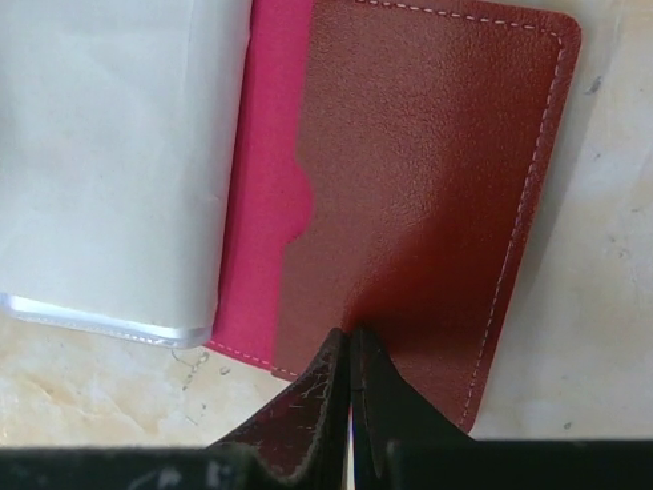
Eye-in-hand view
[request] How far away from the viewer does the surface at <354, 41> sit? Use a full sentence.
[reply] The z-distance from the camera to the surface at <354, 41> is 134 mm.
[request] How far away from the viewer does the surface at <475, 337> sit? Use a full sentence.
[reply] The z-distance from the camera to the surface at <475, 337> is 139 mm.
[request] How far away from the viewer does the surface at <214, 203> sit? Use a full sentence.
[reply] The z-distance from the camera to the surface at <214, 203> is 153 mm.
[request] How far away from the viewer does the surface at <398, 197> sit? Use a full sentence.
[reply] The z-distance from the camera to the surface at <398, 197> is 138 mm.
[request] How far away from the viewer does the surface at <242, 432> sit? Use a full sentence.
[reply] The z-distance from the camera to the surface at <242, 432> is 84 mm.
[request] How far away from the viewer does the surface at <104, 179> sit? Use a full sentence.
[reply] The z-distance from the camera to the surface at <104, 179> is 151 mm.
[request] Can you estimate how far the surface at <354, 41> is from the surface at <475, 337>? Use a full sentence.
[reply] The direct distance between the surface at <475, 337> and the surface at <354, 41> works out to 76 mm.
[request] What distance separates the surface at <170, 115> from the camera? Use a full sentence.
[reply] The camera's distance to the surface at <170, 115> comes out to 144 mm.
